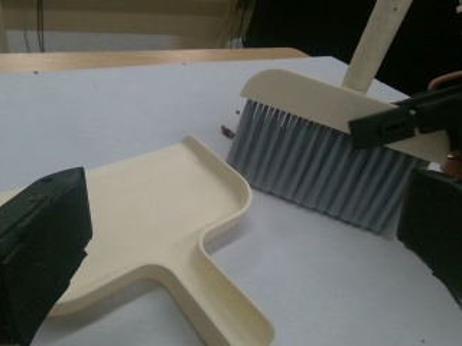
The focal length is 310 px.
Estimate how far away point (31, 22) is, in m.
1.28
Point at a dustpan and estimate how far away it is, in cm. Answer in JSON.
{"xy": [171, 196], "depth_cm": 23.9}
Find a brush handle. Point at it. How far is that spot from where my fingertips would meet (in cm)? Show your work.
Where the fingertips would meet: pixel (238, 178), depth ≈ 11.2 cm
Brush handle: pixel (354, 81), depth ≈ 23.4 cm
Forward = object depth - fingertip depth = 23.4 - 11.2 = 12.2 cm
Right of the fingertips ≈ 9.8 cm
Down from the fingertips ≈ -7.1 cm
Straight-line distance = √(forward² + right² + down²) = √(12.2² + 9.8² + (-7.1)²) = 17.2 cm
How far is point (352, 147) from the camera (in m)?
0.24
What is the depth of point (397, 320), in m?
0.20
